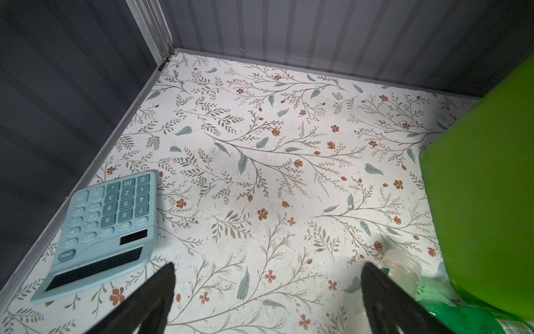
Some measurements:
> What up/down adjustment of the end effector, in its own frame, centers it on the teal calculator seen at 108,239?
Move the gripper 10 cm down.
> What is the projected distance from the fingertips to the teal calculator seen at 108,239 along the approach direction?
Around 12 cm to go.
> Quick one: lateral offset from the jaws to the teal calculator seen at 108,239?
Something like 21 cm left.
